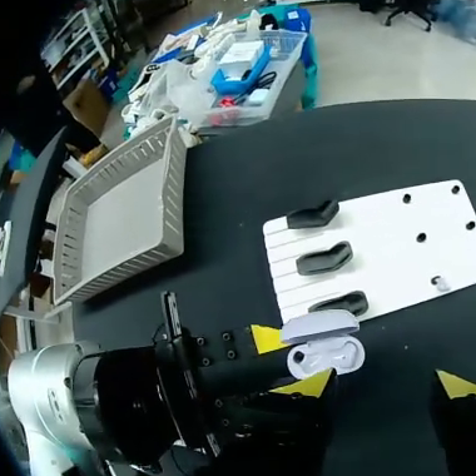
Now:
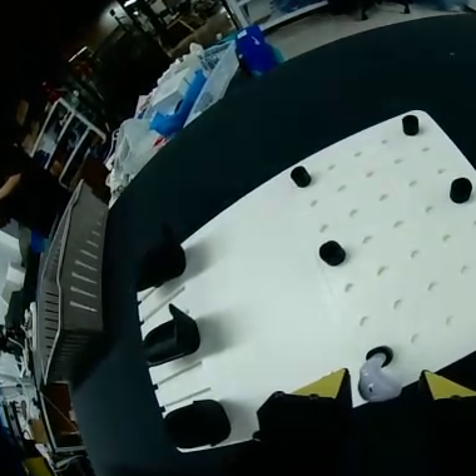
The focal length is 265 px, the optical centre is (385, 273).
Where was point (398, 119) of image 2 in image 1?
[450, 184]
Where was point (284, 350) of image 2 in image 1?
[394, 273]
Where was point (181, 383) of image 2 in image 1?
[315, 288]
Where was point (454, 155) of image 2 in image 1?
[470, 210]
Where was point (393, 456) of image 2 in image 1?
[432, 328]
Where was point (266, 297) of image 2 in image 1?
[386, 249]
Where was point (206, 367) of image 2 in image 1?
[339, 279]
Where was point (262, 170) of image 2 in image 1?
[377, 183]
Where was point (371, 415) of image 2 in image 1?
[426, 307]
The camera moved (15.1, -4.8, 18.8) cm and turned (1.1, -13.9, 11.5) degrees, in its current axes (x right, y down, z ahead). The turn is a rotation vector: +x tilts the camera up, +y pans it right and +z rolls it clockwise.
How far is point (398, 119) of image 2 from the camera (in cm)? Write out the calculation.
Same point in image 1: (450, 184)
Lens distortion: too large to triangulate
Depth by eye ≈ 16.6 cm
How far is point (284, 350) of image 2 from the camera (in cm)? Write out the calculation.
Same point in image 1: (394, 273)
Lens distortion: too large to triangulate
Depth by eye ≈ 14.1 cm
